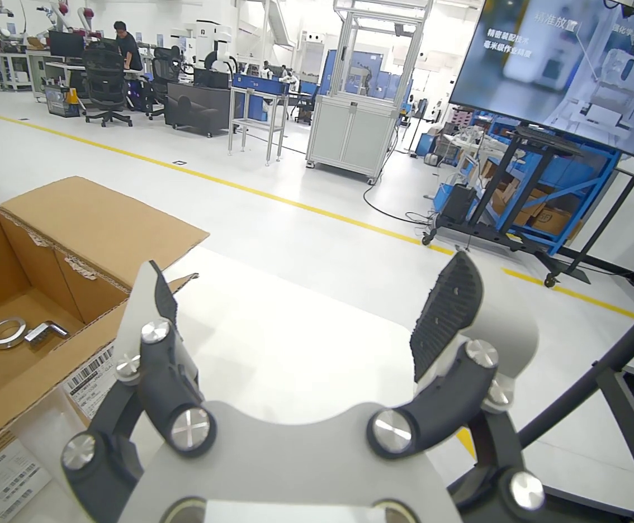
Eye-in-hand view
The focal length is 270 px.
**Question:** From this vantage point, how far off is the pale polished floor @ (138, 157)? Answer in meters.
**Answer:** 2.64

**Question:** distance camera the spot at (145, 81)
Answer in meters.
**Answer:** 3.87

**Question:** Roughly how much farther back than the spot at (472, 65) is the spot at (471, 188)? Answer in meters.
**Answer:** 0.42

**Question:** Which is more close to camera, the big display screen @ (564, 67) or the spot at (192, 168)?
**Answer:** big display screen @ (564, 67)

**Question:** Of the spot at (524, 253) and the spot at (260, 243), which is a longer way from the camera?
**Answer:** spot at (524, 253)

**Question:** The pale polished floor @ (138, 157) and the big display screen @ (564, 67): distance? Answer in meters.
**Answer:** 3.69

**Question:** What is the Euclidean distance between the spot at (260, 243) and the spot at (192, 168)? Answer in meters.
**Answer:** 1.50

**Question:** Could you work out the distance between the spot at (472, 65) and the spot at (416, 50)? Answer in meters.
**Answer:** 1.09

